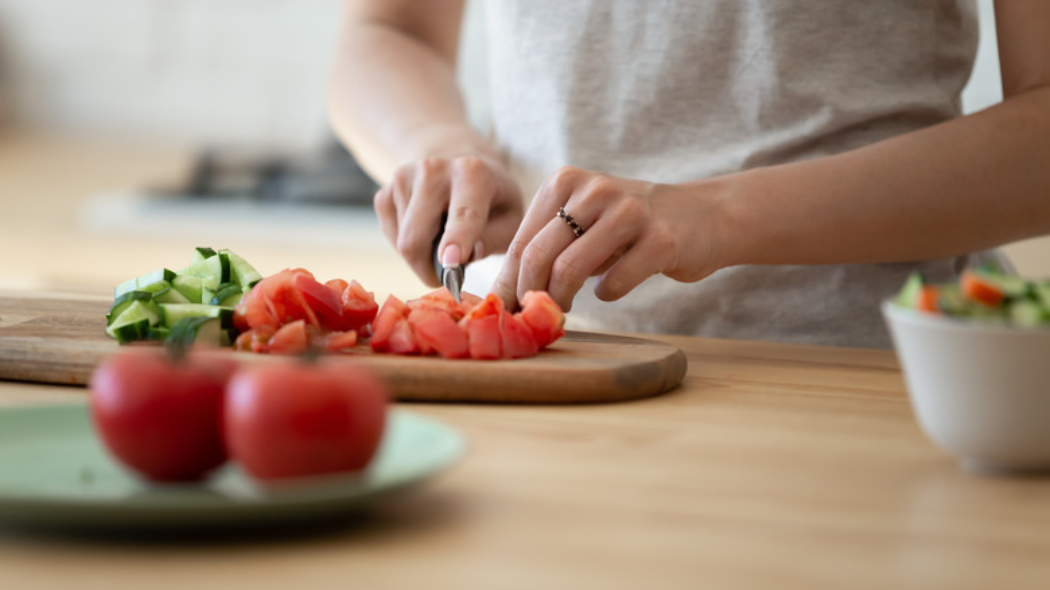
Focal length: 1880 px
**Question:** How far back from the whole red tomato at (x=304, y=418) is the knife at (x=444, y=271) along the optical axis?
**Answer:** approx. 1.7 ft

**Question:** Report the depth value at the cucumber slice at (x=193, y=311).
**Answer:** approx. 3.9 ft

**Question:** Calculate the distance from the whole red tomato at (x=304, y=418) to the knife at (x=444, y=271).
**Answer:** approx. 1.7 ft

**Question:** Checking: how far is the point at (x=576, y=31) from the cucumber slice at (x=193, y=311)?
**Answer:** approx. 1.5 ft

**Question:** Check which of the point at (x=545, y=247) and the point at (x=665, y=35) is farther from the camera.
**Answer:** the point at (x=665, y=35)

